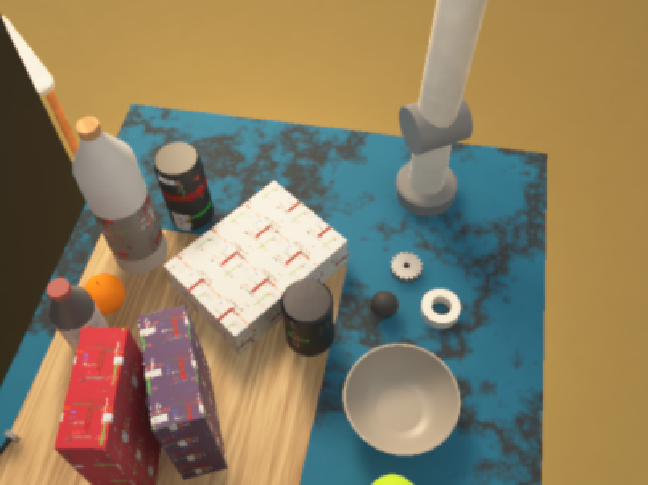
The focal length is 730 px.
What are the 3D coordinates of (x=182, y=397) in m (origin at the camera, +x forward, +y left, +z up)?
(0.860, 0.165, -0.181)

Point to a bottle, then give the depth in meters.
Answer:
[73, 310], 1.005 meters

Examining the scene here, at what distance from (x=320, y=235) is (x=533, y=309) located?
0.345 metres

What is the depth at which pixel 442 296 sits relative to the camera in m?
1.129

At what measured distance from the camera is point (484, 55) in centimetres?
277.7

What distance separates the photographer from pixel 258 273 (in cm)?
110.8

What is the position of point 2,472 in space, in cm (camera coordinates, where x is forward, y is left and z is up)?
(101.7, 44.5, -31.9)

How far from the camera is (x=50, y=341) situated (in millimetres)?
1125

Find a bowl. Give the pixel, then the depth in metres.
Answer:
(401, 399), 1.057 metres

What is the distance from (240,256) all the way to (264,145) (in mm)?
286

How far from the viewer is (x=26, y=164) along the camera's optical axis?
4.723 ft

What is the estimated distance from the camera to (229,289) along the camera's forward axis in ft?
3.590

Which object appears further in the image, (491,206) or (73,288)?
(491,206)

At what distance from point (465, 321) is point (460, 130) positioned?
29.0 cm

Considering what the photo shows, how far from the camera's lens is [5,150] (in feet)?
4.460

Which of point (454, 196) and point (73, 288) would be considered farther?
point (454, 196)

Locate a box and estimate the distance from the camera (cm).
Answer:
(110, 416), 81.0 cm

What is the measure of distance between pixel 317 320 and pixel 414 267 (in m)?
0.224

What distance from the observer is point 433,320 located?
110.7 centimetres

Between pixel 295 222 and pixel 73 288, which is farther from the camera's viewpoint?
pixel 295 222
